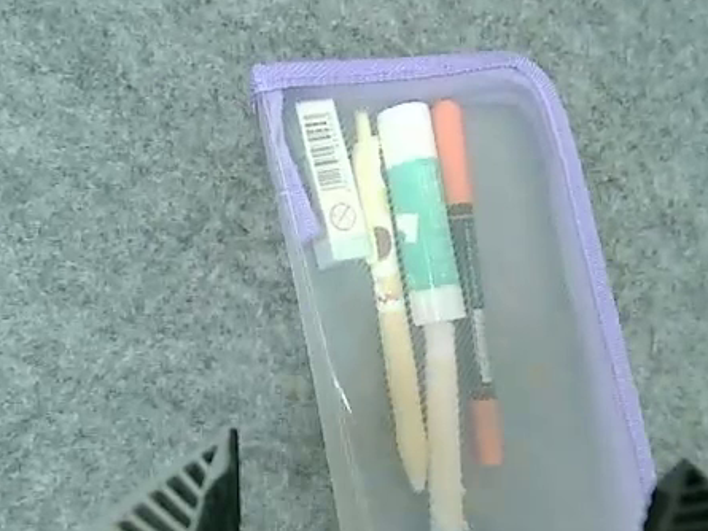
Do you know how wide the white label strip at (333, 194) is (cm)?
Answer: That'd be about 1.5 cm.
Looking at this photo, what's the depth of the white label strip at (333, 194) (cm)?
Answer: About 26.9 cm from the camera.
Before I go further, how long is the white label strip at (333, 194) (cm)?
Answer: It comes to about 6.1 cm.
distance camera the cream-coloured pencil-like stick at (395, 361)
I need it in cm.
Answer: Roughly 27.2 cm from the viewpoint.
